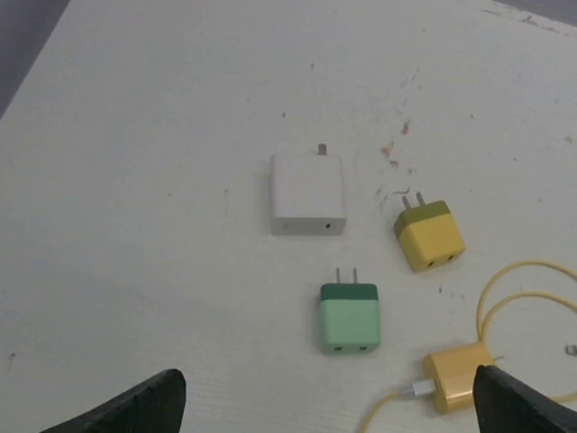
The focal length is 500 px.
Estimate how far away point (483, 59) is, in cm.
49.3
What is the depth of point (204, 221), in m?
0.376
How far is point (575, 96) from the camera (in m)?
0.497
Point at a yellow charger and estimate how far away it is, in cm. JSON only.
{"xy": [428, 231], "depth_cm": 37.6}
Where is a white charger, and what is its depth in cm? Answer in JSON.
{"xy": [308, 206], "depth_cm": 36.5}
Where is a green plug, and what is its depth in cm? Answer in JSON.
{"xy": [351, 311], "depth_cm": 34.2}
